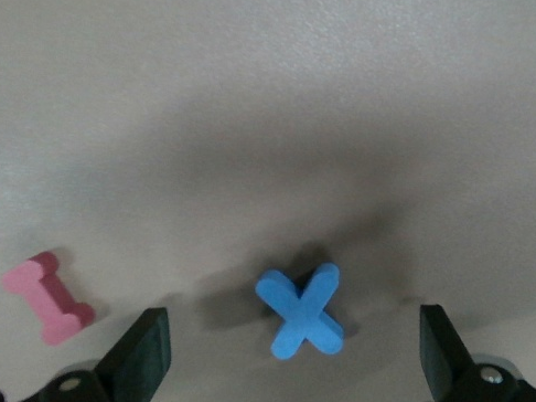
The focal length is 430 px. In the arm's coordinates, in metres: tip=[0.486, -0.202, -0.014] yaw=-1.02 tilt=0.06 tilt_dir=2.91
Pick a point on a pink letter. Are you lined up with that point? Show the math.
Pink letter: pixel (46, 296)
Where the gripper would land: (295, 313)
Offset right in the image ≈ -0.086 m
Offset up in the image ≈ 0.014 m
Image right, in the arm's axes = (cos(yaw), sin(yaw)) = (cos(-1.02), sin(-1.02)) = (0.523, -0.852)
Image up, in the arm's axes = (-sin(yaw), cos(yaw)) = (0.852, 0.523)
Move = offset right * image right + offset up * image up = -0.086 * (0.523, -0.852) + 0.014 * (0.852, 0.523) = (-0.033, 0.081) m
New position = tip + move = (0.486, -0.202) + (-0.033, 0.081) = (0.453, -0.121) m
Length of the move = sqrt((-0.033)^2 + 0.081^2) = 0.087 m
Lined up (within 0.02 m)? 0.087 >= 0.02, so no
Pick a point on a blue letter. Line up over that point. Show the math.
Blue letter: pixel (300, 310)
Where the gripper would land: (295, 313)
Offset right in the image ≈ 0.004 m
Offset up in the image ≈ 0.010 m
Image right, in the arm's axes = (cos(yaw), sin(yaw)) = (cos(-1.02), sin(-1.02)) = (0.523, -0.852)
Image up, in the arm's axes = (-sin(yaw), cos(yaw)) = (0.852, 0.523)
Move = offset right * image right + offset up * image up = 0.004 * (0.523, -0.852) + 0.010 * (0.852, 0.523) = (0.011, 0.002) m
New position = tip + move = (0.486, -0.202) + (0.011, 0.002) = (0.497, -0.200) m
Length of the move = sqrt(0.011^2 + 0.002^2) = 0.011 m
Already lined up (within 0.02 m)? 0.011 < 0.02, so yes
